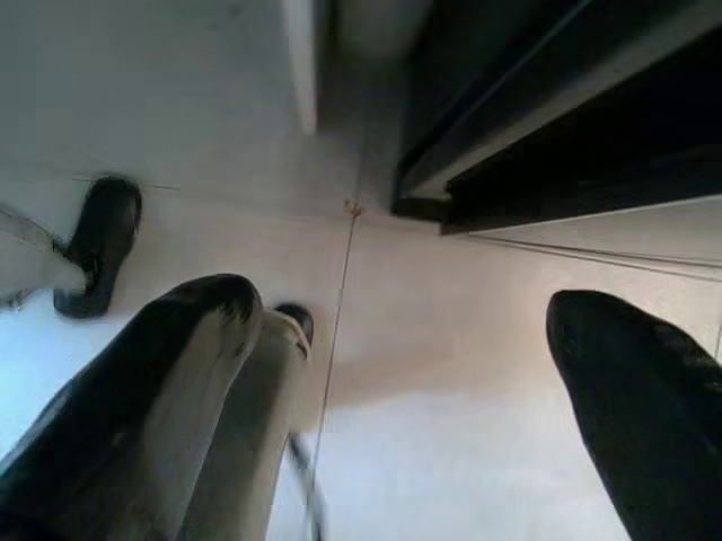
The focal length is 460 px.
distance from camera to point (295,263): 60.6 cm
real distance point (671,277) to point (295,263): 52.4 cm
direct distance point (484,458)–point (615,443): 61.4 cm
